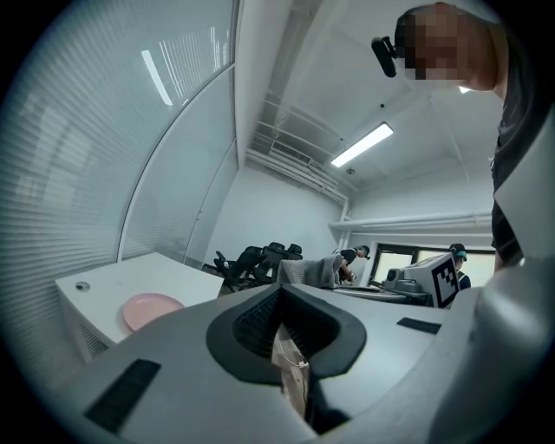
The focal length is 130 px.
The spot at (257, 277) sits 2.153 m from the camera.
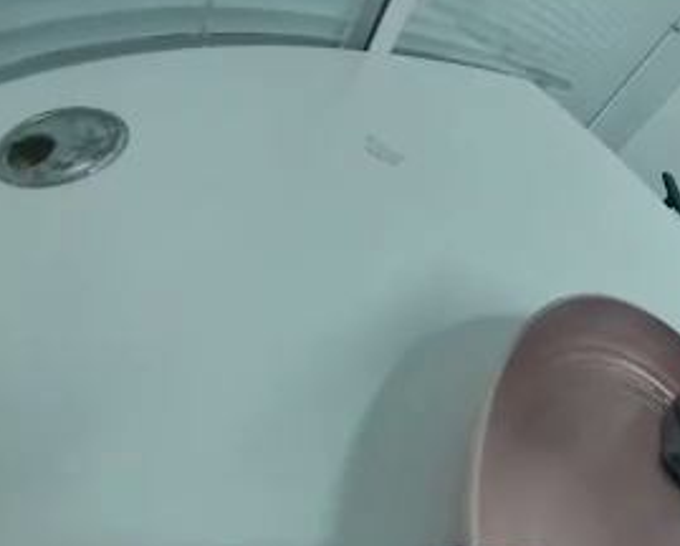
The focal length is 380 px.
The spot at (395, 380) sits 0.143 m from the camera.
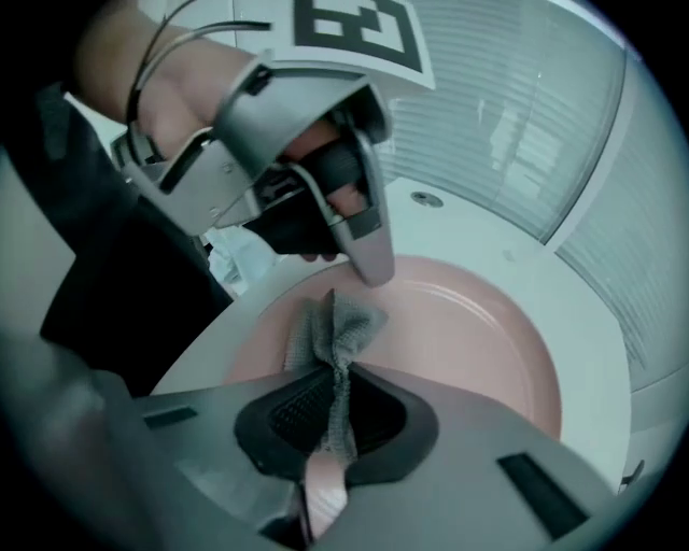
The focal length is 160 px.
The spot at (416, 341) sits 0.120 m from the camera.
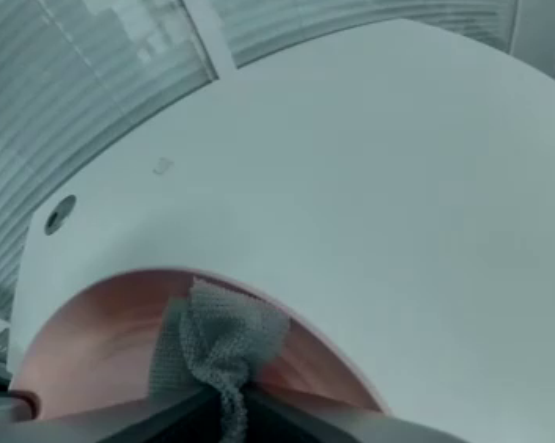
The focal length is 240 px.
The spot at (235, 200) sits 0.178 m from the camera.
